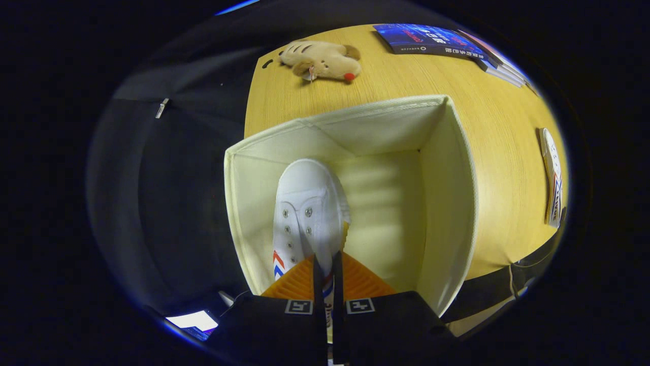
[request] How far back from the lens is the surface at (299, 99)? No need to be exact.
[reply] About 32 centimeters
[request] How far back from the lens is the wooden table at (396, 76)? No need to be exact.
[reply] About 23 centimeters
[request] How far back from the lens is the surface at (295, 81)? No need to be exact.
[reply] About 32 centimeters
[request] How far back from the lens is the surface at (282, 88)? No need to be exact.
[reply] About 34 centimeters
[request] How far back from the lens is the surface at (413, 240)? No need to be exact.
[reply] About 24 centimeters
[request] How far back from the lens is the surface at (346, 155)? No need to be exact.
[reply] About 24 centimeters
